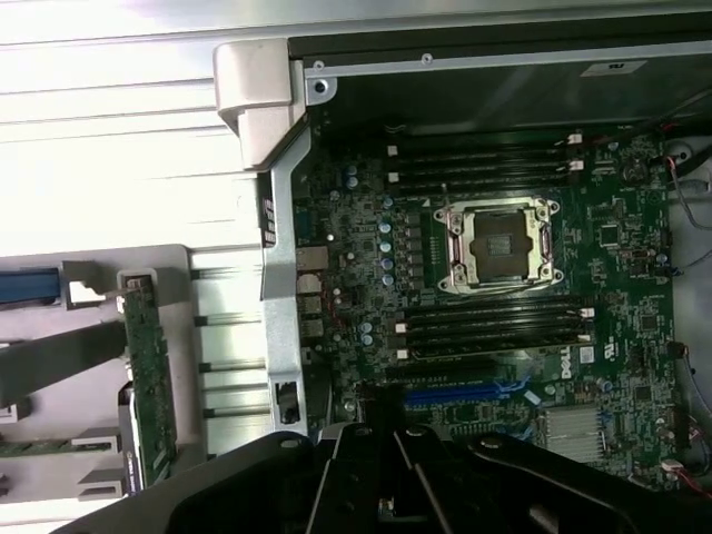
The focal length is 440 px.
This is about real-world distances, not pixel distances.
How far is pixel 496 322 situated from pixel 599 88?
7.07 inches

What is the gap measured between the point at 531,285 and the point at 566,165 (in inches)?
3.91

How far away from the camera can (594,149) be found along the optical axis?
35.2 cm

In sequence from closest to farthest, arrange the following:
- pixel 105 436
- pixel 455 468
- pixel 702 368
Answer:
pixel 455 468, pixel 105 436, pixel 702 368

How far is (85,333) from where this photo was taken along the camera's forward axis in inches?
12.58

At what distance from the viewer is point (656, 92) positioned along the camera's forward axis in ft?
0.940

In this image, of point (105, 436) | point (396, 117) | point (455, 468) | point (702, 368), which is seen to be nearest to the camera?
point (455, 468)

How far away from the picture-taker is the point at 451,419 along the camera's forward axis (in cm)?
35.8

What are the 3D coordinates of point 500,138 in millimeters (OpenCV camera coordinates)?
(116, -107, 348)

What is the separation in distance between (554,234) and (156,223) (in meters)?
0.329

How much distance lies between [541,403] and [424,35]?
29.5 centimetres

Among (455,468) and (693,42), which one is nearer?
(455,468)

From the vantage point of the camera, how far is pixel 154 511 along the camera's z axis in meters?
0.076

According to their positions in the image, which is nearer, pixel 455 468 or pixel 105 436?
pixel 455 468

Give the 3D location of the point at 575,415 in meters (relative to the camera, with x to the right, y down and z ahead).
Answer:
(0.180, 0.116, 0.353)

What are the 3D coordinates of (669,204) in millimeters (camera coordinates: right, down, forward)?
(258, -56, 356)

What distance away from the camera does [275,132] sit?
203mm

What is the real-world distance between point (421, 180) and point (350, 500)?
0.296 m

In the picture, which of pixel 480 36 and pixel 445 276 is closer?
pixel 480 36

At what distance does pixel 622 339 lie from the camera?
358mm

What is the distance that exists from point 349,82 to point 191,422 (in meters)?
0.303

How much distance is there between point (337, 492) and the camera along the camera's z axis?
8.0cm

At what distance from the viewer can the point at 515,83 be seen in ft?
0.813
